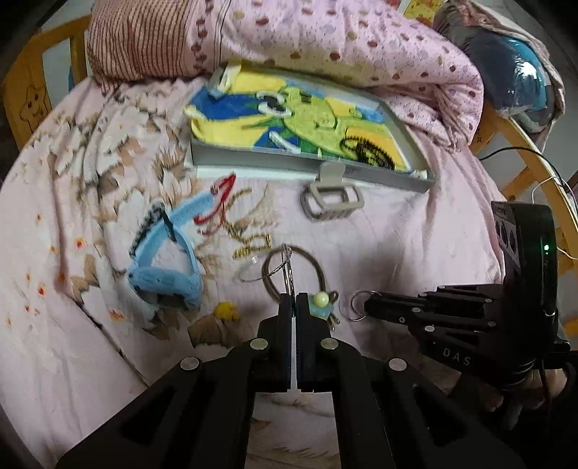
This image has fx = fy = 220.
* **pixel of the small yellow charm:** (225, 309)
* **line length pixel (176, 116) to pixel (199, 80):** 14.5 cm
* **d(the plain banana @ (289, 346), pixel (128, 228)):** not in frame
